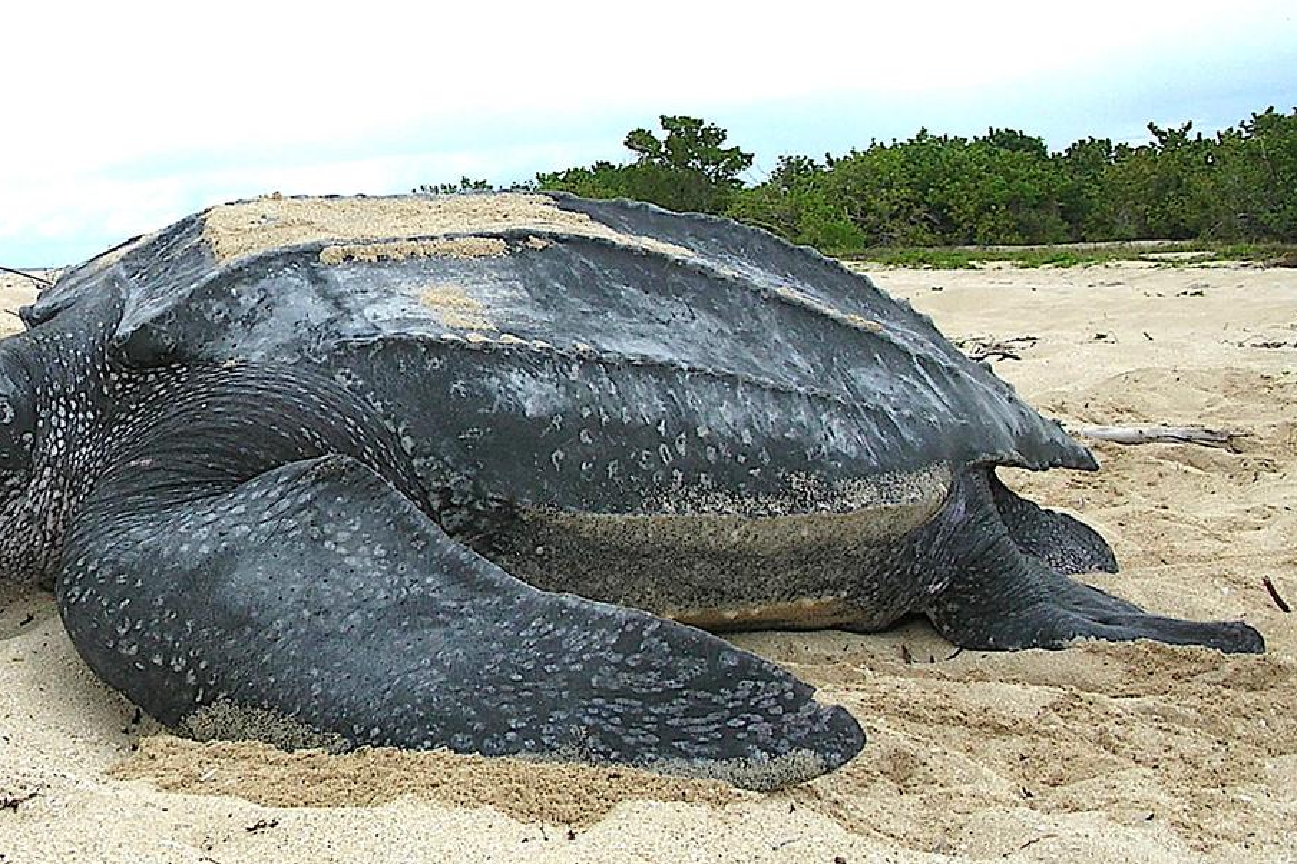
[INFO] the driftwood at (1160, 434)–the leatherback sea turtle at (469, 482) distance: 190.2 centimeters
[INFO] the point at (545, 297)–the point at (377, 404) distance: 30.6 centimeters
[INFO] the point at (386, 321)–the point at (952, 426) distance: 84.7 centimeters
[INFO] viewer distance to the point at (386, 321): 226.9 centimeters
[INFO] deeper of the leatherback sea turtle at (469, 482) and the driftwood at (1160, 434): the driftwood
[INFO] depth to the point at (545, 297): 238.8 centimeters
